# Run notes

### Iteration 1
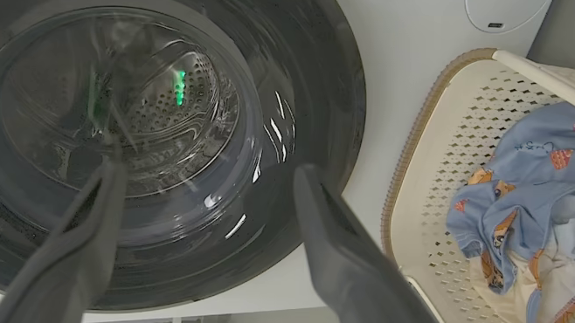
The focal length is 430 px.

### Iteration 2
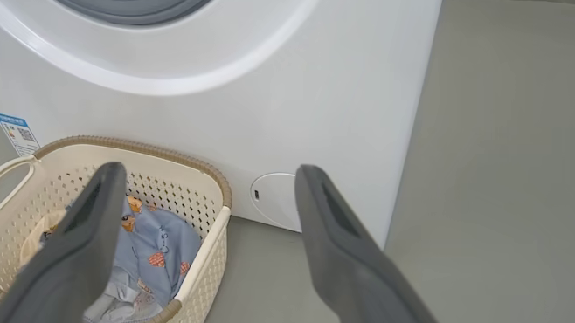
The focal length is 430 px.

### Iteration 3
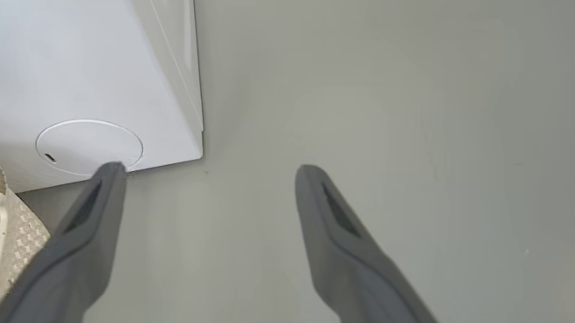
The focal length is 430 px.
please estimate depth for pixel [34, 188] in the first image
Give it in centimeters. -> 43.2
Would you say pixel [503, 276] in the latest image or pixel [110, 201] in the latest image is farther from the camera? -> pixel [503, 276] in the latest image
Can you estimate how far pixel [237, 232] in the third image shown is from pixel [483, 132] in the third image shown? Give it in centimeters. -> 25.8
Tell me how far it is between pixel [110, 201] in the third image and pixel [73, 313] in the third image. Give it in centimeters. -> 2.3
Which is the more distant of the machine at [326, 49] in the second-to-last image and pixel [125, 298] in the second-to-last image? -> pixel [125, 298] in the second-to-last image
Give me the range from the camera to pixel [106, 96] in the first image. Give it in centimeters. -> 41.6
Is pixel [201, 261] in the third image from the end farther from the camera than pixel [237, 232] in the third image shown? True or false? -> True
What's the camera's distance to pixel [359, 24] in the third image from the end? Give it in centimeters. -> 40.6
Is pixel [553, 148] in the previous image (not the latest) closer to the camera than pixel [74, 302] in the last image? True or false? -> False
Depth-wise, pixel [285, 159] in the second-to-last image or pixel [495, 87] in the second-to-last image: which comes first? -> pixel [285, 159] in the second-to-last image
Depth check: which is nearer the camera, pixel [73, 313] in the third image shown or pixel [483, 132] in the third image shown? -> pixel [73, 313] in the third image shown
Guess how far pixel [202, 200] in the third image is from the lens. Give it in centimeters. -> 45.4
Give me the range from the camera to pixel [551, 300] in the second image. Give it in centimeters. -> 52.3
